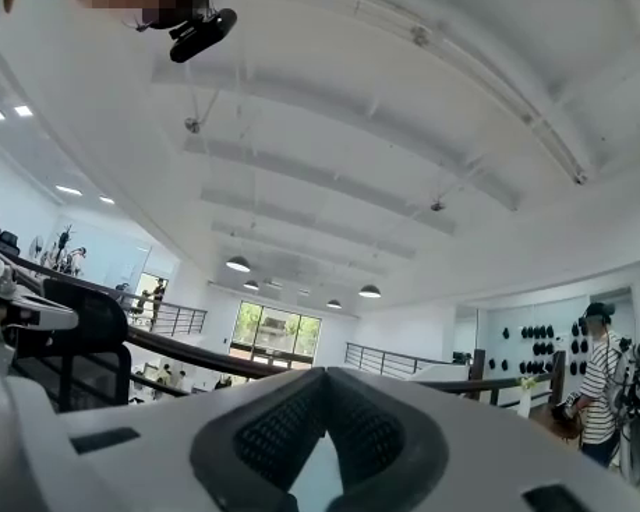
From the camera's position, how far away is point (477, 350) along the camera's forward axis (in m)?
2.69

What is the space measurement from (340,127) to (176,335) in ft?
18.89

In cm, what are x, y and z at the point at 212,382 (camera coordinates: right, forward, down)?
(-380.8, 632.3, 441.4)

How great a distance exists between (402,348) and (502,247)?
3.18 metres

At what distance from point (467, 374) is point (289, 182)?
428.1cm

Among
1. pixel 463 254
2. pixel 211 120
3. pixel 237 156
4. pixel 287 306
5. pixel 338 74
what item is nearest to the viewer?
pixel 338 74

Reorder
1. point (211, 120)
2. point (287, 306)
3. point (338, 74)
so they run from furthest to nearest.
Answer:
point (287, 306), point (211, 120), point (338, 74)

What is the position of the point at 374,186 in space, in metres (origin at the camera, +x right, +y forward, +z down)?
(0.892, 3.327, -1.159)

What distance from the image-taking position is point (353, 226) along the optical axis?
15.109 feet

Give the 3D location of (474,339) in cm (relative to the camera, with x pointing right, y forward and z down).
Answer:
(346.3, 386.7, 188.1)

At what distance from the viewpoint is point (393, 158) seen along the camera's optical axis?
267.6 centimetres

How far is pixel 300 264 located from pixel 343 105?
486.8 centimetres

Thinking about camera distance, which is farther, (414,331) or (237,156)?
(414,331)

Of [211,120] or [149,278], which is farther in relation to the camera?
[149,278]

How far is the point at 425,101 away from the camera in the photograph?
1.78 m

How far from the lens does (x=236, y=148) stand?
3.07m

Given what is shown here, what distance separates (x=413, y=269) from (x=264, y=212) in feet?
12.35

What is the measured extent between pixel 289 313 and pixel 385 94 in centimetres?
636.5

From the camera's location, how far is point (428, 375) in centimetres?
246.6

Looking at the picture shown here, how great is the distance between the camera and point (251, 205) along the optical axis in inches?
170.28

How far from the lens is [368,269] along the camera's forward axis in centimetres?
586.8

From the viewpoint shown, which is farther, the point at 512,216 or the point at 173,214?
the point at 173,214

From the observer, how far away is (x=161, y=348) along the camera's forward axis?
0.79 metres
